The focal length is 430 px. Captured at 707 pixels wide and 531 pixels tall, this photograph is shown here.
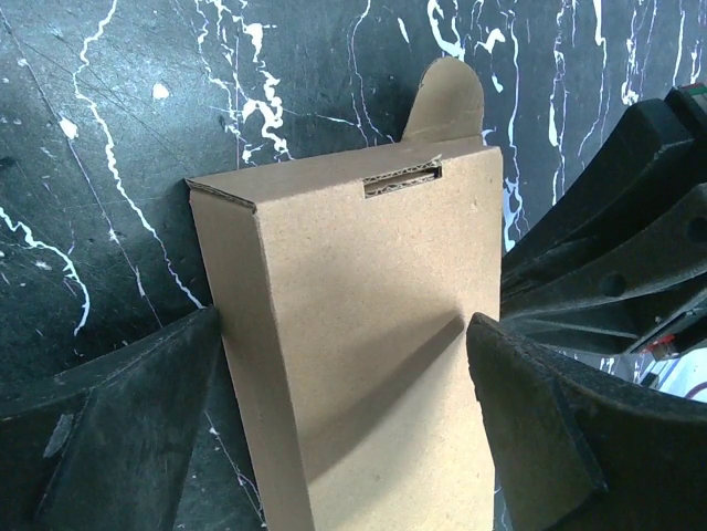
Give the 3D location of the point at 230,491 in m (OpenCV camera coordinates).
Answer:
(-0.047, 0.090, 0.174)

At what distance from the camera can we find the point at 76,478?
0.236ft

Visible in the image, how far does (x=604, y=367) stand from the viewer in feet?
1.357

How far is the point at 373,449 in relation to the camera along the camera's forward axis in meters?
0.140

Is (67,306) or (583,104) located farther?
(583,104)

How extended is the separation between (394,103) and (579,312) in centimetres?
11.7

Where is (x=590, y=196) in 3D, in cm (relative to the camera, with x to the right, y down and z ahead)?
(9.3, -2.7, 16.2)

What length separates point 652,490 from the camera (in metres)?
0.061

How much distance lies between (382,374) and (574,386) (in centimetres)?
6.2

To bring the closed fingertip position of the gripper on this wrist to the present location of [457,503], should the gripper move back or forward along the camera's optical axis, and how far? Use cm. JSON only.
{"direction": "forward", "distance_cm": 3.2}

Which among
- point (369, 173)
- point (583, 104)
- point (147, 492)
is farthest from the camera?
point (583, 104)

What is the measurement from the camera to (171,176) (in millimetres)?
133

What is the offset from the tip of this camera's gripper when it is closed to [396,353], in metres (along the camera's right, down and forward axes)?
(0.018, 0.008, -0.014)

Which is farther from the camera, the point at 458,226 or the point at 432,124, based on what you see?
the point at 432,124

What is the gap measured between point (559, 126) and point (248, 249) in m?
0.237

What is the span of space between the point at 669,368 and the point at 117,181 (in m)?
0.686

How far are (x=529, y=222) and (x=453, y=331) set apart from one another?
149 mm

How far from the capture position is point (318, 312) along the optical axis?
0.372 feet

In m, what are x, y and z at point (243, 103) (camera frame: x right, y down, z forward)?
(-0.033, -0.054, 0.141)

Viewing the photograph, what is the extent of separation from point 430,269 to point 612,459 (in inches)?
2.99

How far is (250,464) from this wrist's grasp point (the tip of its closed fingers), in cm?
7.7

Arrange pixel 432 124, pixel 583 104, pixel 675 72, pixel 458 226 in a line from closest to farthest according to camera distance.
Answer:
1. pixel 458 226
2. pixel 432 124
3. pixel 583 104
4. pixel 675 72

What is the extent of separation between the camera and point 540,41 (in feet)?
0.765

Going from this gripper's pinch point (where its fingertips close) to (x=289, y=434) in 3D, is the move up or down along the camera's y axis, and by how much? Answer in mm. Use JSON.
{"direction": "down", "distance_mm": 28}

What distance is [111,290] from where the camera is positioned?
0.129 meters

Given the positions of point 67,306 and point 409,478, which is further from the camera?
point 409,478

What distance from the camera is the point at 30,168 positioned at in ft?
0.364
